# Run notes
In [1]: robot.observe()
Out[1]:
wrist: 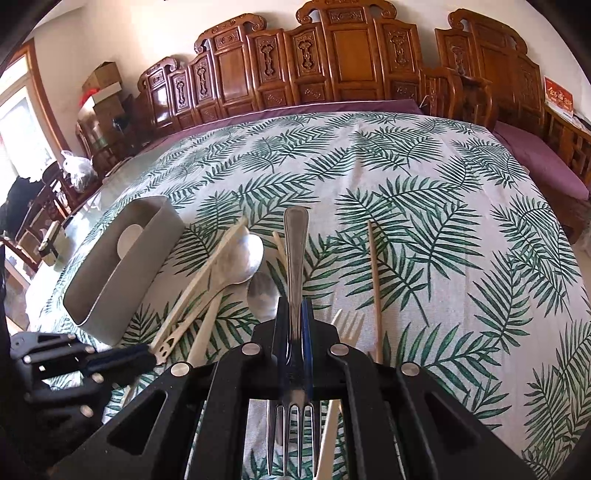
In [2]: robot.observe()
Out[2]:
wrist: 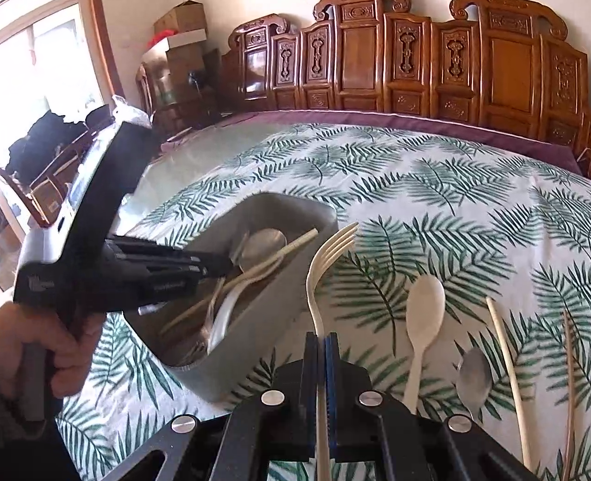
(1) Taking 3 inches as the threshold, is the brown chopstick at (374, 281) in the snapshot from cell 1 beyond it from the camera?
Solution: yes
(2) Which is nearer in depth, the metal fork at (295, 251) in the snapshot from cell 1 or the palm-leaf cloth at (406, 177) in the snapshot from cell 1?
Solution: the metal fork
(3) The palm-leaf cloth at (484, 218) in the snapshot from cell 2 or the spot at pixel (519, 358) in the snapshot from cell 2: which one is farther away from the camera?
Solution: the palm-leaf cloth at (484, 218) in the snapshot from cell 2
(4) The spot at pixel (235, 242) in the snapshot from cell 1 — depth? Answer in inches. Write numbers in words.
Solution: nine inches
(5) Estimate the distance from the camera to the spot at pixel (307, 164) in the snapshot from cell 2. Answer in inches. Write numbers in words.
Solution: twenty inches
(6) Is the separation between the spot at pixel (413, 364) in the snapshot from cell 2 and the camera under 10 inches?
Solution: yes
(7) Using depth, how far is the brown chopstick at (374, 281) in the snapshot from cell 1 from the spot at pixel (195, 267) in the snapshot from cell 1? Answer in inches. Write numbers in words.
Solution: seven inches
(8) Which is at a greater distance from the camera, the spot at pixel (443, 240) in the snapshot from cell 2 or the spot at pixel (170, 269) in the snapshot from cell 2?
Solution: the spot at pixel (443, 240) in the snapshot from cell 2
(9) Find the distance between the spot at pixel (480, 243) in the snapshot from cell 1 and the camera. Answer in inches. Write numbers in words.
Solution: seven inches
